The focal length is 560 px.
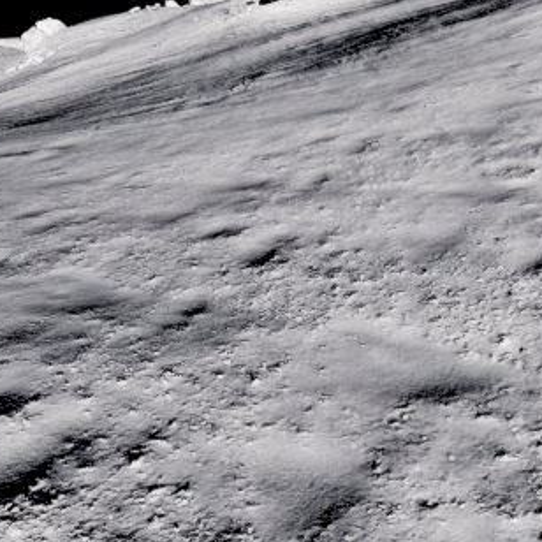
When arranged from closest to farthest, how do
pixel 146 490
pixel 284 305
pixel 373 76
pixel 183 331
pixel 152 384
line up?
pixel 146 490 → pixel 152 384 → pixel 183 331 → pixel 284 305 → pixel 373 76

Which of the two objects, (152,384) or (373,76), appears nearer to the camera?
(152,384)

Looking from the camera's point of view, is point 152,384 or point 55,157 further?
point 55,157

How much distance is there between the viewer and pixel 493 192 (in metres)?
8.28

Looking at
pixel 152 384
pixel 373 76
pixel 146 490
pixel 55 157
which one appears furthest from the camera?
pixel 373 76

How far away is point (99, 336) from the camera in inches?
235

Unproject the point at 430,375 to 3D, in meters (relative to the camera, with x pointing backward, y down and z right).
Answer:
(-5.19, 0.92, 1.39)

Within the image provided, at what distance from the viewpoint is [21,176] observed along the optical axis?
1277 centimetres

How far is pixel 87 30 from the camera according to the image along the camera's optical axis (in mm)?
56033

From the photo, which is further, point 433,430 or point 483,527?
point 433,430

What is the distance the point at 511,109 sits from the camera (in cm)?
1101

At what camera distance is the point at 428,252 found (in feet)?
23.1

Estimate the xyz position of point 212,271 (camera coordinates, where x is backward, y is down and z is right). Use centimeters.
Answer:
(-724, 0, -78)

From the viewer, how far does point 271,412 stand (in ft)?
15.7

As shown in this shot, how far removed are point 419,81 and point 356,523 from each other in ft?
40.6

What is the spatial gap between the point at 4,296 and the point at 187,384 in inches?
133

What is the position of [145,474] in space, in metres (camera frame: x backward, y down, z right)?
(-4.19, 1.51, -0.95)

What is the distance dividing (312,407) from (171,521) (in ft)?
5.04

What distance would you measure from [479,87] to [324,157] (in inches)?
179

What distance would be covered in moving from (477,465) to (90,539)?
2.74 metres

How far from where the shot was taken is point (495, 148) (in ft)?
31.4

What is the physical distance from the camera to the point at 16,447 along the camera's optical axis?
14.6ft

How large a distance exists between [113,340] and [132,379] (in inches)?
32.1
